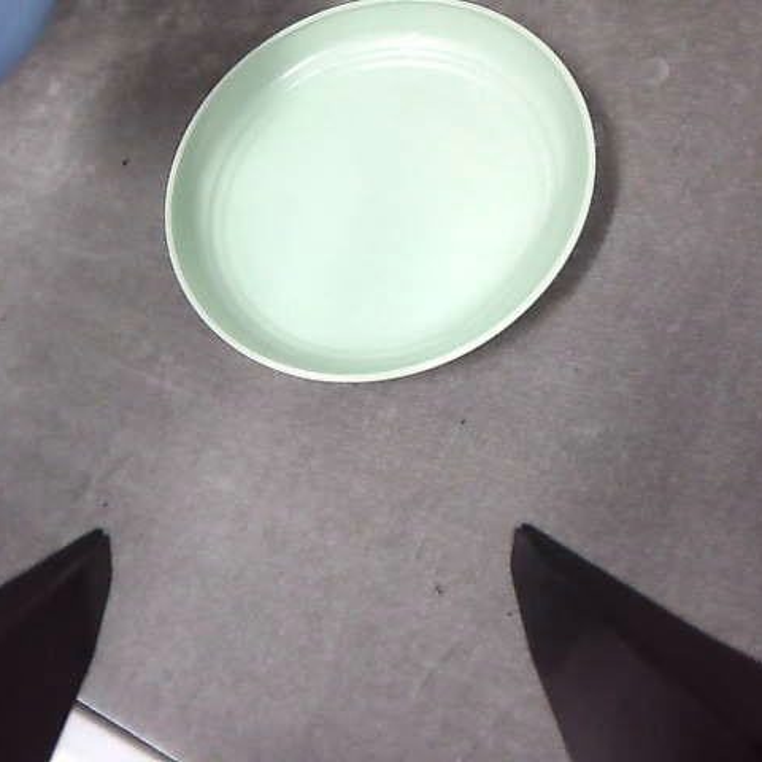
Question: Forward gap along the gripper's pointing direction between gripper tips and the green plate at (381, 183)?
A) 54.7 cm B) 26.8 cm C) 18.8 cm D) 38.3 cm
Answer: B

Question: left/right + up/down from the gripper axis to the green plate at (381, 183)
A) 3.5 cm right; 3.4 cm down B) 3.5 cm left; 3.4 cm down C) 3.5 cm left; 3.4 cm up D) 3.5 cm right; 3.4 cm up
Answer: D

